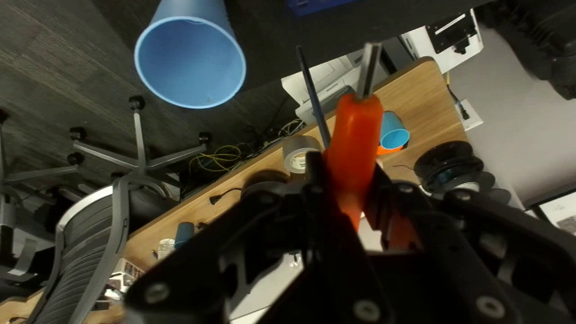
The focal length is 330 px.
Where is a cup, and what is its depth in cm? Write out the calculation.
Location: (394, 135)
Edges: (394, 149), (395, 114)
Apparent size = sqrt((395 - 394)^2 + (149 - 114)^2) = 35 px
Real size ≈ 8.9 cm
Distance = focal length * real size / apparent size = 330 * 8.9 / 35 = 83.9 cm
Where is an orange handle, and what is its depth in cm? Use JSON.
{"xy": [351, 152], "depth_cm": 13.6}
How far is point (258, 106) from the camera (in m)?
1.60
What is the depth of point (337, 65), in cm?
126.8
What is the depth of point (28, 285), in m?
1.37
